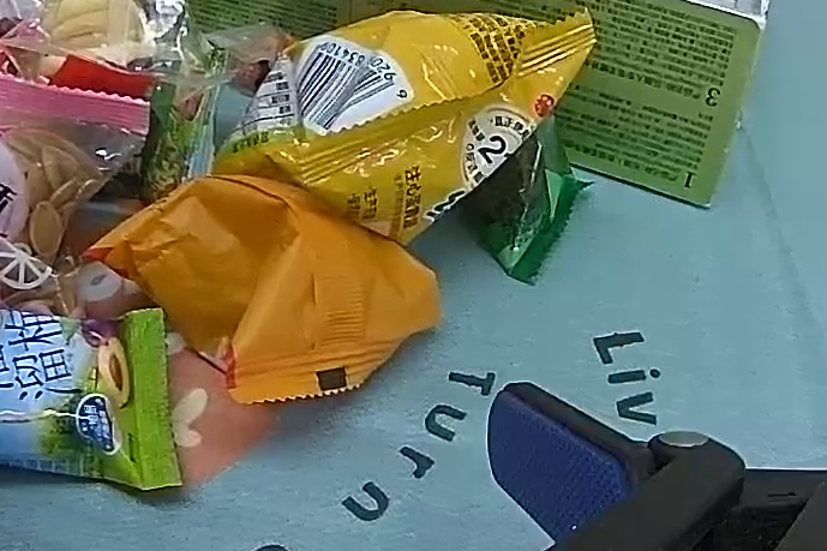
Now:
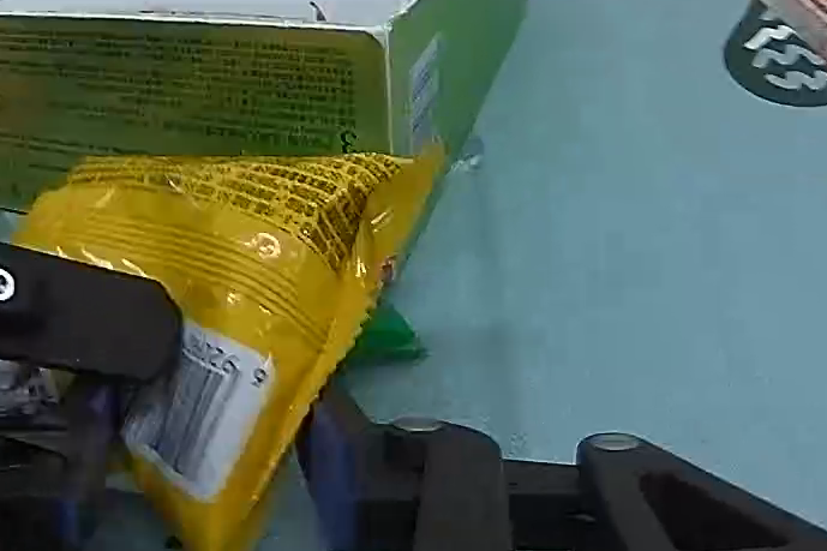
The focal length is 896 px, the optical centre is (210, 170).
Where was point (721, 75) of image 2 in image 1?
out of view
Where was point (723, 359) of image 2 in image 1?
out of view
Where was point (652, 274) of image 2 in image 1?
out of view
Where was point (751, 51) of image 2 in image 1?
out of view
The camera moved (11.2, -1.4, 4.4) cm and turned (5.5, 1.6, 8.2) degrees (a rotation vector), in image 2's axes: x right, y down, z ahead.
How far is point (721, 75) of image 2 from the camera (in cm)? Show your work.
In image 1: out of view, so can't triangulate
Depth by eye ≈ 29.6 cm
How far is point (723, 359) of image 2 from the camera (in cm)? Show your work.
In image 1: out of view, so can't triangulate
Depth by eye ≈ 17.6 cm
